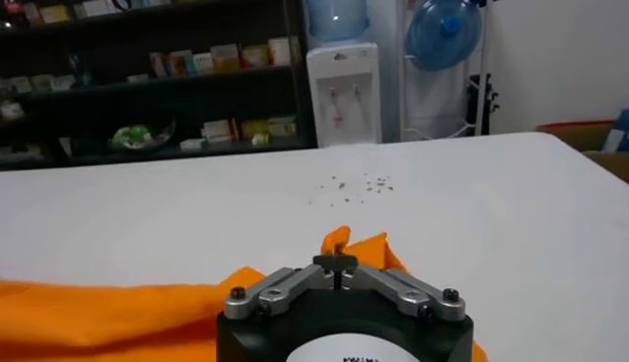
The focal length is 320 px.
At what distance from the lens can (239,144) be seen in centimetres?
174.6

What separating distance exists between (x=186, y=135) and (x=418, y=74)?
4.558 ft

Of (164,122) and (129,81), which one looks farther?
(164,122)

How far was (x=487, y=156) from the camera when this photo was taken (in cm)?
48.1

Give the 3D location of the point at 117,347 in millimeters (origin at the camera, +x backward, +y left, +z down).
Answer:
(-250, 157, 129)

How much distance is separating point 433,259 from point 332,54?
1.186m

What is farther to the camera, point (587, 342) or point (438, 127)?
point (438, 127)

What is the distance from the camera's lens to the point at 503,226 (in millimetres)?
335

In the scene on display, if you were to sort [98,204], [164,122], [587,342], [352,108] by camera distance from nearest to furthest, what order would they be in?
[587,342] < [98,204] < [352,108] < [164,122]

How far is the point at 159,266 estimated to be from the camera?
0.358 meters

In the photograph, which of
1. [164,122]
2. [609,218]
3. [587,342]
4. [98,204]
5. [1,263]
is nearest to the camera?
[587,342]

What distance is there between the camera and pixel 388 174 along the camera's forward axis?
1.559ft

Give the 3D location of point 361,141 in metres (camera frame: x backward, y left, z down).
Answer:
(-1.510, -0.200, -0.192)

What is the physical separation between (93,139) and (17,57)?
0.623 meters

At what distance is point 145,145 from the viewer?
170.8cm

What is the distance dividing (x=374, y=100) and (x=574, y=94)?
1.098 m

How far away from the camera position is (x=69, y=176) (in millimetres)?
661

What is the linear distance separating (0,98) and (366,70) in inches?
70.62

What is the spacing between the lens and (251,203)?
0.456 meters

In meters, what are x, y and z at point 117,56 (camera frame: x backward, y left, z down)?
(-1.822, 1.149, -0.716)

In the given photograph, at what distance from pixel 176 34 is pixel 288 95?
686 millimetres

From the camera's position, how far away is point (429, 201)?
398 millimetres

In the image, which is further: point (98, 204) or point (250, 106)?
point (250, 106)
